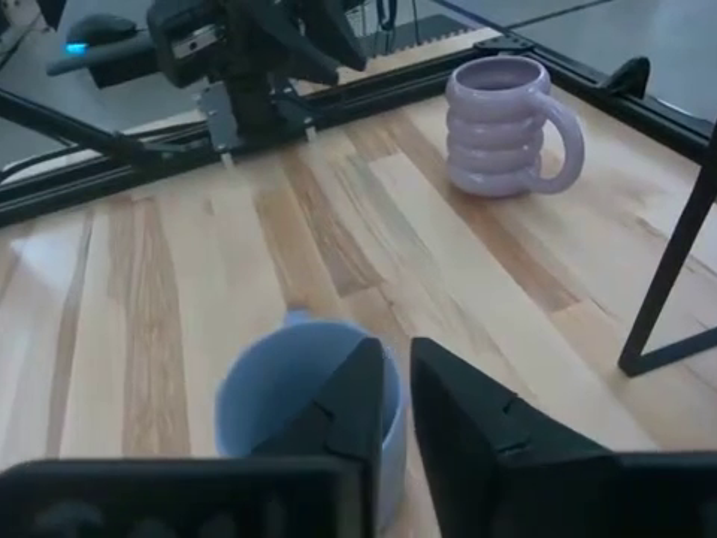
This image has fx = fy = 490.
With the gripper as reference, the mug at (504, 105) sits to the right.
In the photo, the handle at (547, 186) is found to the right of the gripper.
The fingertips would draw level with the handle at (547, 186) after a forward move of 0.317 m.
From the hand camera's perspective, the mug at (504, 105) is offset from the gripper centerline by 0.045 m up.
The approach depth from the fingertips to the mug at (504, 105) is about 0.315 m.
